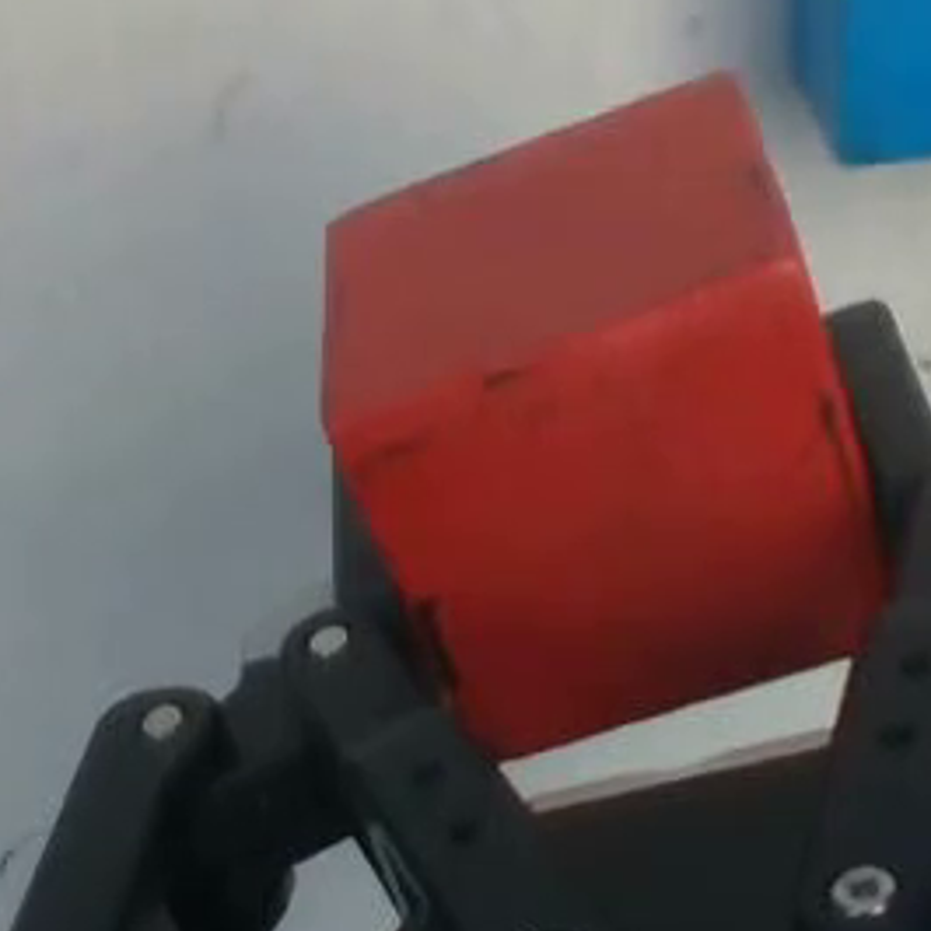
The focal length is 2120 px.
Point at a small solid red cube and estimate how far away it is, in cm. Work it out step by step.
Pixel: (586, 400)
Opposite edges: (360, 505), (828, 349)
Size in pixels = sqrt((828 - 360)**2 + (505 - 349)**2) = 493 px
Actual size ~ 4.3 cm
Distance = focal length * actual size / size in pixels = 2120 * 4.3 / 493 = 18.5 cm
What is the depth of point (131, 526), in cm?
42.3
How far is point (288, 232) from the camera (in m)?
0.388
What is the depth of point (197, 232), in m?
0.388
